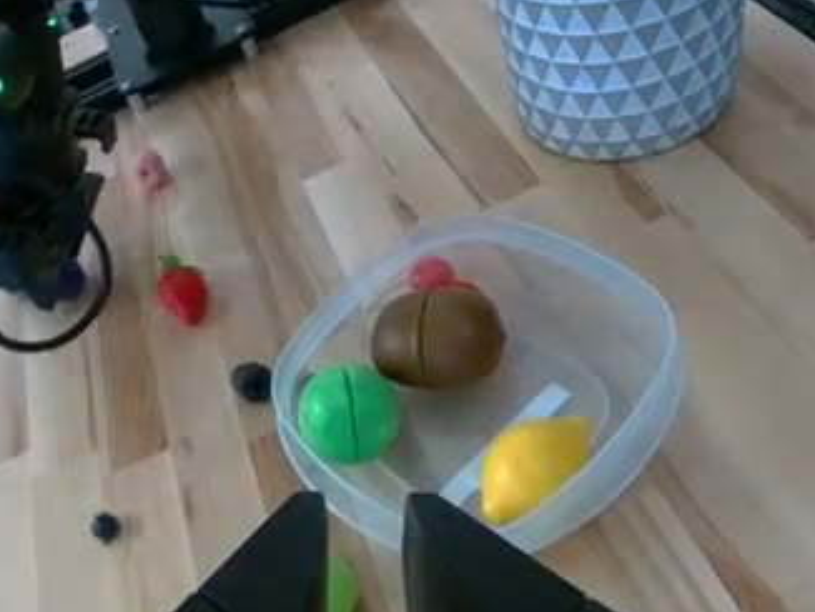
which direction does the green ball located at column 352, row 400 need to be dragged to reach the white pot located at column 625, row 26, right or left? right
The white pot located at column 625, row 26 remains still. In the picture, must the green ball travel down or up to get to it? up
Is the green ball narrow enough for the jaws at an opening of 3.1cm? no
